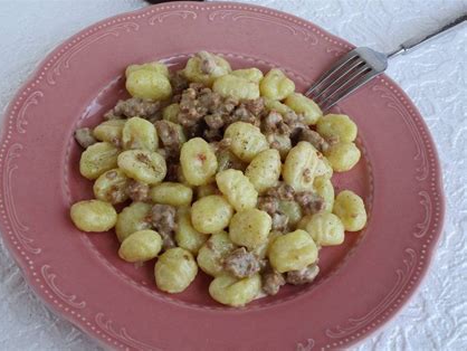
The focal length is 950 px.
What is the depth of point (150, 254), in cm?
53.9
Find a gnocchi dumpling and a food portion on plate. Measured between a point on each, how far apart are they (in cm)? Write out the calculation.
Gnocchi dumpling: at (235, 290), depth ≈ 52.9 cm
Food portion on plate: at (220, 177), depth ≈ 54.9 cm
Offset in the image plane ≈ 6.3 cm
Depth offset = 54.9 − 52.9 = 2.0 cm
Straight-line distance = √(offset in the image plane² + depth offset²) = √(6.3² + 2.0²) = 6.6 cm
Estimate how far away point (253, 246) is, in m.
0.543
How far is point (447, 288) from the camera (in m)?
0.583
